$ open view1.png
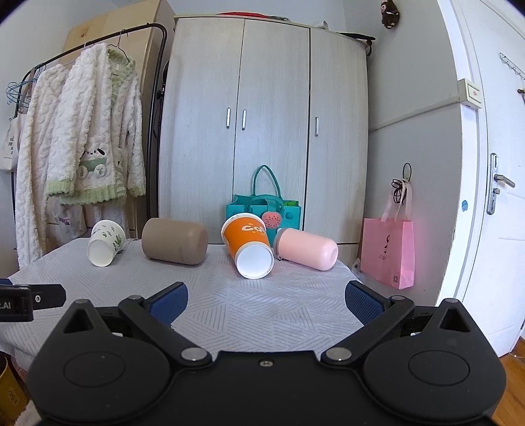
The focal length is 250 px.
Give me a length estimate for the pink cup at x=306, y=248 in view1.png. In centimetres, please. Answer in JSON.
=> {"value_cm": 12.1}
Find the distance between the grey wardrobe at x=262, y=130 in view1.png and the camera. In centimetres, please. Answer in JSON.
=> {"value_cm": 105.8}
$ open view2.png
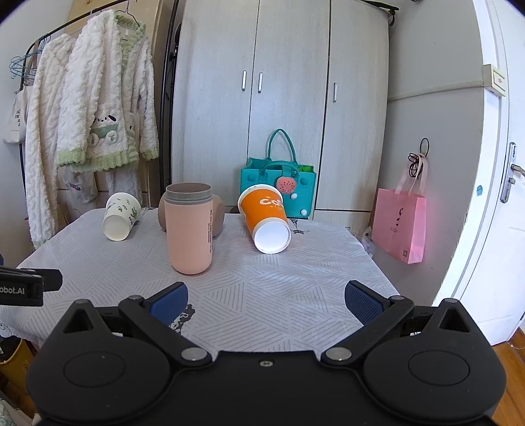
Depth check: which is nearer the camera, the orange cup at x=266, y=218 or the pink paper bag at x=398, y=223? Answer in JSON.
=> {"value": "orange cup"}
